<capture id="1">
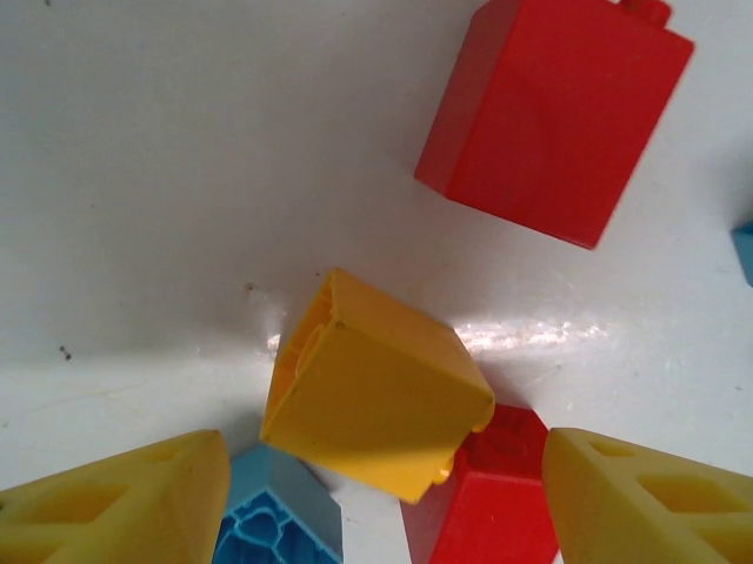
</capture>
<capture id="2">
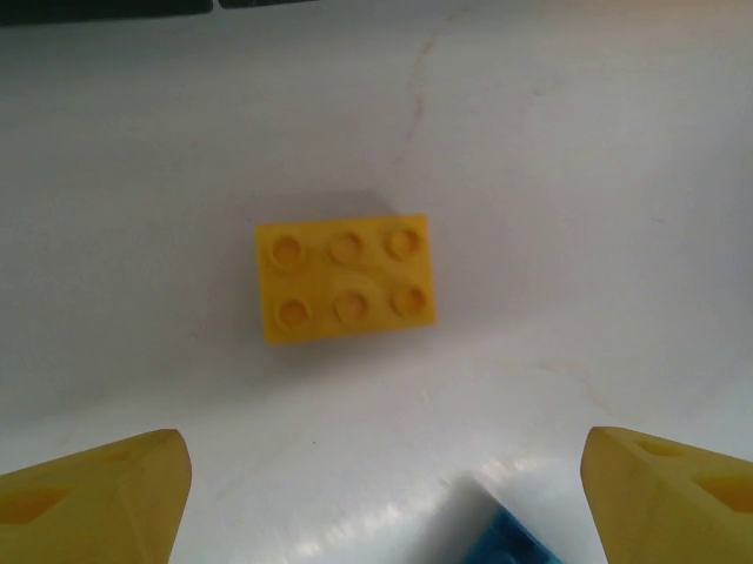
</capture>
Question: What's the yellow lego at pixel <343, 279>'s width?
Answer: I'd say 3.1 cm.

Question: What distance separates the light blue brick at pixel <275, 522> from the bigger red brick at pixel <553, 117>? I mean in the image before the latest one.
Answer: They're about 11.9 cm apart.

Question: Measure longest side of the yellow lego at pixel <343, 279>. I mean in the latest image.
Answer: 4.7 cm, roughly.

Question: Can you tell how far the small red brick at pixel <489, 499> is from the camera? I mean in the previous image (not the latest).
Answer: Looks like 10.4 cm.

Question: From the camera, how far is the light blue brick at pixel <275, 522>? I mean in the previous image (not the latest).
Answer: Its depth is about 12.4 cm.

